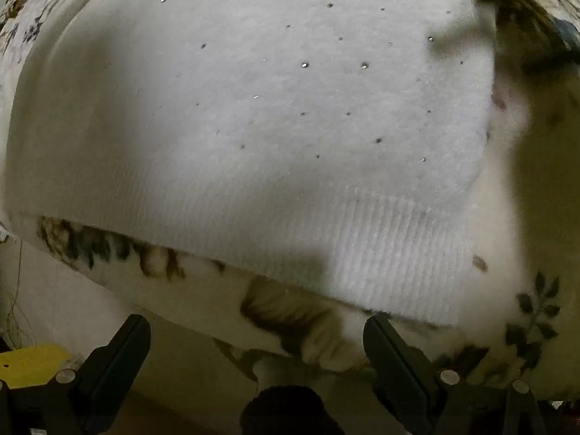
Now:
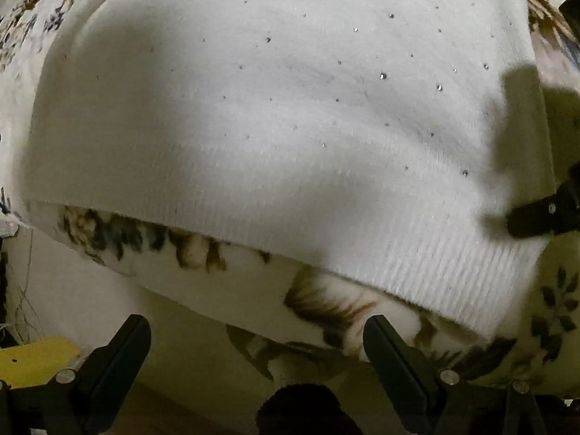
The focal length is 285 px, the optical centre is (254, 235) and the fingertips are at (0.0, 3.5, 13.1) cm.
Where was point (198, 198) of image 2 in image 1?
[157, 210]
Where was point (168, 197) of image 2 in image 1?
[130, 210]
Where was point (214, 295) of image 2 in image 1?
[177, 303]
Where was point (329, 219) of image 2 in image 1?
[278, 229]
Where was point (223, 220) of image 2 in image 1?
[180, 232]
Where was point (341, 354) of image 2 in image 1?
[302, 361]
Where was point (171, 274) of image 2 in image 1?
[137, 282]
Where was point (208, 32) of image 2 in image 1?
[165, 46]
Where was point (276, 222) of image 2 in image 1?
[229, 234]
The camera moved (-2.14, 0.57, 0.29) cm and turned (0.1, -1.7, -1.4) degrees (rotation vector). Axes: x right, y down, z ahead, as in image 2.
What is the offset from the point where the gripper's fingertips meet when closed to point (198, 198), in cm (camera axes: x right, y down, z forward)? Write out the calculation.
In image 1: (157, 210)
Lens distortion: too large to triangulate
Estimated depth ≈ 16.8 cm
Right of the camera = (x − centre x) × depth ÷ focal length = (198 − 254) × 16.8 ÷ 285 = -3.3 cm
Down from the camera = (y − centre y) × depth ÷ focal length = (198 − 235) × 16.8 ÷ 285 = -2.2 cm
Offset = (right, down, depth) − fingertips = (-3.3, -2.2, 16.8) − (0.0, 3.5, 13.1) = (-3.3, -5.7, 3.7) cm
Would the fingertips close on that exact spot? no
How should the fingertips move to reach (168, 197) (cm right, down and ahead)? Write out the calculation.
In image 1: (130, 210)
Lens distortion: too large to triangulate
Estimated depth ≈ 17.5 cm
Right of the camera ≈ -5.5 cm
Down from the camera ≈ -2.4 cm
Offset = (right, down, depth) − fingertips = (-5.5, -2.4, 17.5) − (0.0, 3.5, 13.1) = (-5.5, -5.9, 4.4) cm
Would the fingertips close on that exact spot? no
